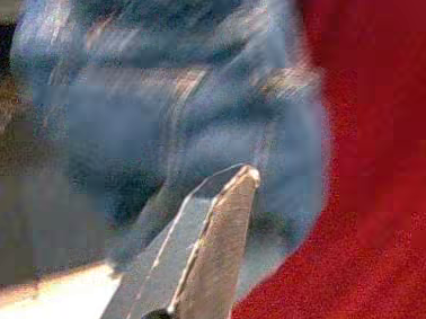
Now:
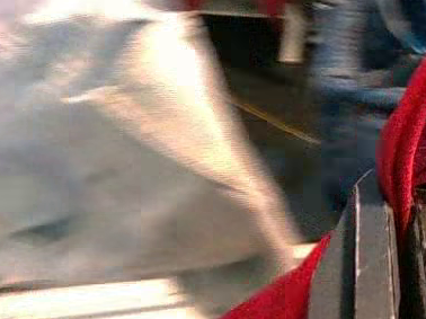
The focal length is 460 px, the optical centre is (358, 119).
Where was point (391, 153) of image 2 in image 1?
moved
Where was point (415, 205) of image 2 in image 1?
on the gripper
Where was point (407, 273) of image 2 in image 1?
on the gripper
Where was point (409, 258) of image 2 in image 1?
on the gripper
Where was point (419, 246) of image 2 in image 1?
on the gripper
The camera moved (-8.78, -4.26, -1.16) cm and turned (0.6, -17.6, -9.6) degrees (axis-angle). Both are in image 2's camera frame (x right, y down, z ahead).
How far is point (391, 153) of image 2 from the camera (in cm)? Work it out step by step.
In image 1: it moved, so can't triangulate
Depth ≈ 8.4 cm
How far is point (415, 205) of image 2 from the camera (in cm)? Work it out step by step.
In image 1: it moves with the camera, so can't triangulate
Depth ≈ 8.4 cm
